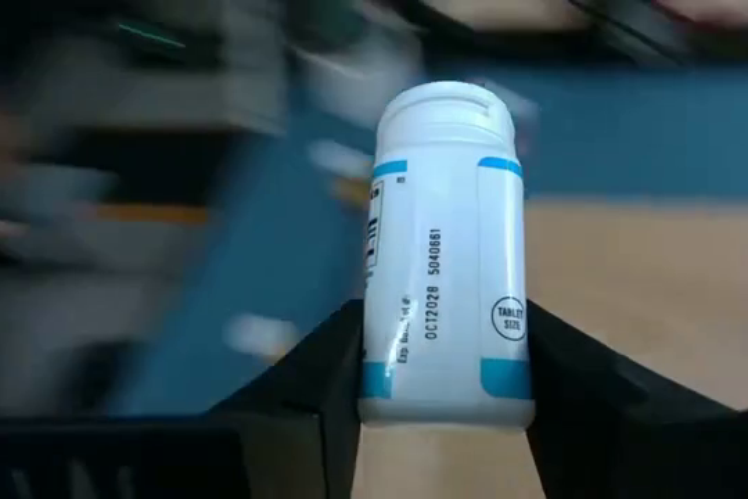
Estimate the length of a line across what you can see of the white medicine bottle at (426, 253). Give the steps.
Physical size ≈ 3.4 cm
Opposite edges: (366, 251), (524, 257)
Size in the image = sqrt((524 - 366)^2 + (257 - 251)^2) = 158 px
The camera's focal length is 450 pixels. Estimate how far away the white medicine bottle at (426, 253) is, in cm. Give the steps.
Depth = focal length * physical size / size in the image = 450 * 3.4 / 158 = 9.7 cm
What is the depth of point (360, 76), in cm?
46.6
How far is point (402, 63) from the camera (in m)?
0.492
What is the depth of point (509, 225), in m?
0.097
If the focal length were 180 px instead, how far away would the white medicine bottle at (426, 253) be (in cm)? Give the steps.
Depth = focal length * physical size / size in the image = 180 * 3.4 / 158 = 3.9 cm
